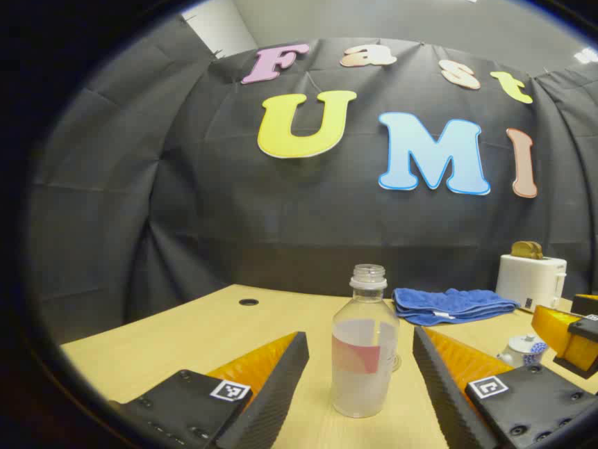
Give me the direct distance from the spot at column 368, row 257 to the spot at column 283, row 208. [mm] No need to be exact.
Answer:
313
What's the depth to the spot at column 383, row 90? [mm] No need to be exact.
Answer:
652
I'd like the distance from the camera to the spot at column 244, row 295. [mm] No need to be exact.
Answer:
666
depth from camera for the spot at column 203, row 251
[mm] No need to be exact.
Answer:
771
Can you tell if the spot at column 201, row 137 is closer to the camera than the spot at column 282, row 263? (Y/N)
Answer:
N
